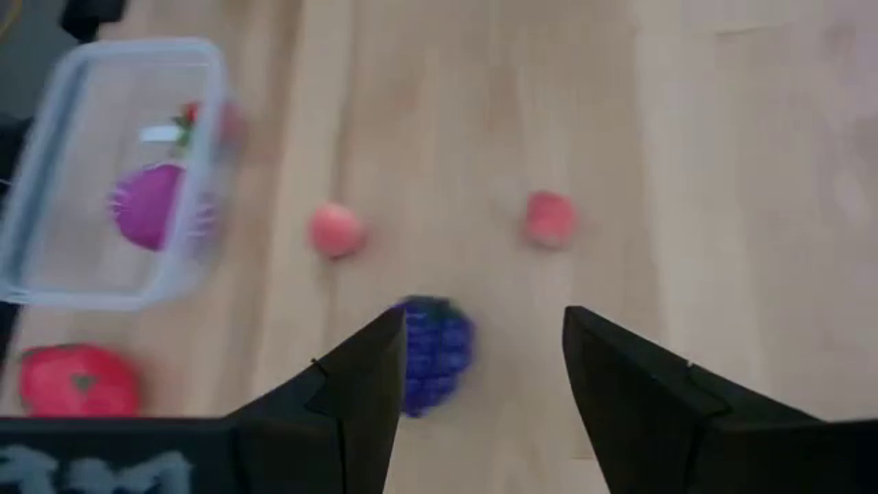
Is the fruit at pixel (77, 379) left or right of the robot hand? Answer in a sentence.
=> For alignment with the fruit at pixel (77, 379), the direction of travel is left.
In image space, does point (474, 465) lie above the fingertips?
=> No.
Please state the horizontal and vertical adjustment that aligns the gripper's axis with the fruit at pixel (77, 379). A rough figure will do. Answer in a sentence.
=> The alignment correction needed for the fruit at pixel (77, 379) in the gripper's frame is 8 in left and 4 in down.
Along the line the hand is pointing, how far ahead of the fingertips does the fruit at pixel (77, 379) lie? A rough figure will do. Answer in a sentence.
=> In the pointing direction, the distance still to close between the jaws and the fruit at pixel (77, 379) is 4 in.
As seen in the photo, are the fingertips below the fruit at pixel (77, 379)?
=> No.
